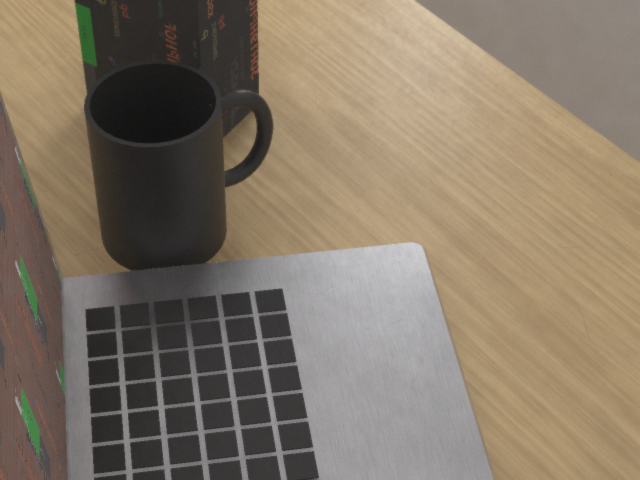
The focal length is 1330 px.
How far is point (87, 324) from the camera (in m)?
0.735
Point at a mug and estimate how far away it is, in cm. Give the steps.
Pixel: (170, 179)
Edges: (172, 61), (193, 264)
Apparent span = √((193 − 172)² + (264 − 61)²) = 204 px
Real span ≈ 11.8 cm
Distance = focal length × real span / apparent span = 1330 × 11.8 / 204 = 76.9 cm
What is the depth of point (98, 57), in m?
0.854
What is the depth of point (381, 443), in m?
0.684
